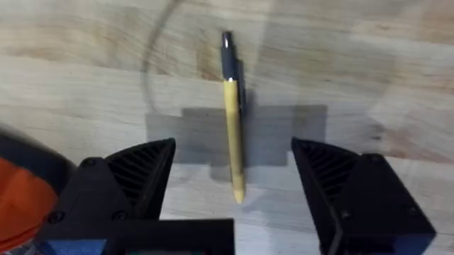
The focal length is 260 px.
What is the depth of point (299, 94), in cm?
19.8
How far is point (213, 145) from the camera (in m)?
0.220
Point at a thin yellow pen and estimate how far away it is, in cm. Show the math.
Location: (232, 116)
Opposite edges: (227, 32), (239, 203)
Span in the image = sqrt((239 - 227)**2 + (203 - 32)**2) = 171 px
Real span ~ 14.4 cm
Distance from the camera = focal length * real span / span in the image = 260 * 14.4 / 171 = 21.9 cm
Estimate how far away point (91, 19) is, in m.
0.189
